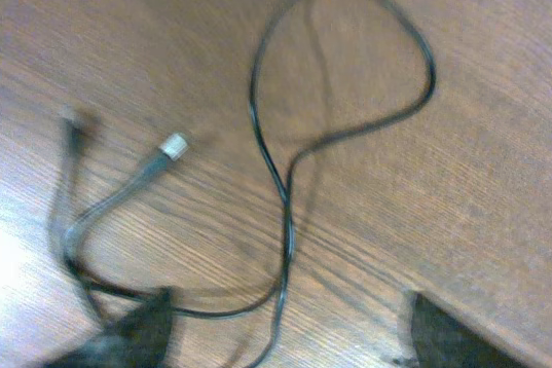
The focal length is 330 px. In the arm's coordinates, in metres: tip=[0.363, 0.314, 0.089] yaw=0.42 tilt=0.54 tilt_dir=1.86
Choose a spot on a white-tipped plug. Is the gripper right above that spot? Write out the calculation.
White-tipped plug: pixel (173, 147)
Going straight down, the gripper lands at: (282, 261)
Gap right in the image ≈ -0.064 m
Gap up in the image ≈ 0.066 m
Image right, in the arm's axes = (cos(yaw), sin(yaw)) = (cos(0.42), sin(0.42)) = (0.913, 0.408)
Image up, in the arm's axes = (-sin(yaw), cos(yaw)) = (-0.408, 0.913)
Move = gap right * image right + gap up * image up = -0.064 * (0.913, 0.408) + 0.066 * (-0.408, 0.913) = (-0.085, 0.034) m
Goal = tip + move = (0.363, 0.314) + (-0.085, 0.034) = (0.278, 0.348) m
Distance to move = sqrt((-0.085)^2 + 0.034^2) = 0.092 m
Lined up (within 0.02 m)? 0.092 >= 0.02, so no
